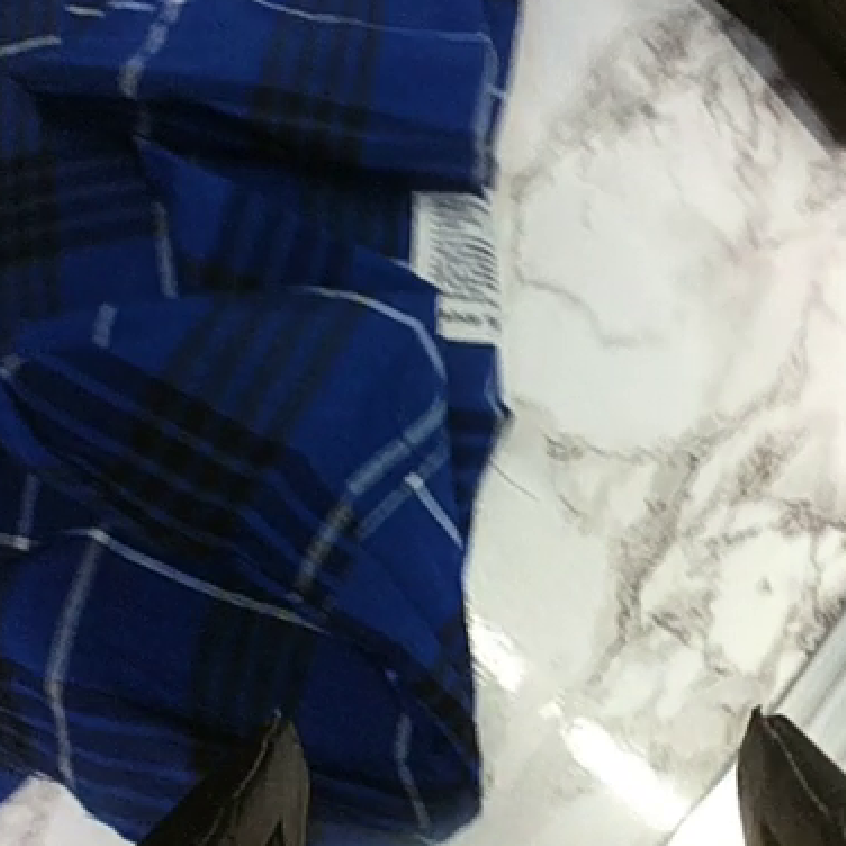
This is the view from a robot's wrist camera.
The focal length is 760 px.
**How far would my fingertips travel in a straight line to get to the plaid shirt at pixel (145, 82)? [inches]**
7.8 inches

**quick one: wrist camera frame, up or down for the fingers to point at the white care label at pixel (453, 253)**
up

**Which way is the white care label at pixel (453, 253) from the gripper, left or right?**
left

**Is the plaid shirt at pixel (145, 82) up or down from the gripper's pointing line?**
up

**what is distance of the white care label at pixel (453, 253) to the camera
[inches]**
9.2 inches

